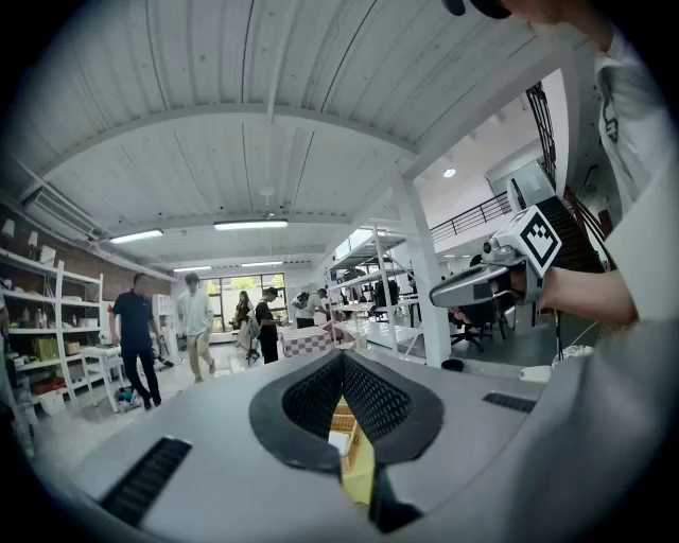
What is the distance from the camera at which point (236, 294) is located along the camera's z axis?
17.148ft

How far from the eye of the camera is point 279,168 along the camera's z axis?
1.85m

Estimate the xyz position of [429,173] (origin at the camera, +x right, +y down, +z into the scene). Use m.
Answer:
(3.893, -4.259, 5.910)

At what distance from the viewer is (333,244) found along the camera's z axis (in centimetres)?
472.4

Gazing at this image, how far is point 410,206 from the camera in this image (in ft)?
6.24

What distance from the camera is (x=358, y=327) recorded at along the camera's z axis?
2.82 meters

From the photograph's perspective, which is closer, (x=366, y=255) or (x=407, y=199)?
(x=407, y=199)

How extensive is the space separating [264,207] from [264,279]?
133.67 inches

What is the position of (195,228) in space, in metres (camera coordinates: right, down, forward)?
(-2.684, -0.769, 2.328)

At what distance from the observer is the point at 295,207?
2.84 m

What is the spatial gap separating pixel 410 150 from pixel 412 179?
526 mm

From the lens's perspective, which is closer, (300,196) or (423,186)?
(300,196)

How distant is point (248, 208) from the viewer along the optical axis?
2.55 metres

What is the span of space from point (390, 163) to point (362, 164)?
1.432ft

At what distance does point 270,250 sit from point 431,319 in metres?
4.37

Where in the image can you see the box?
(343, 423)

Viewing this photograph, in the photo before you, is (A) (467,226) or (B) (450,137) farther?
(A) (467,226)

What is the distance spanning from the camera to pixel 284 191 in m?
2.34
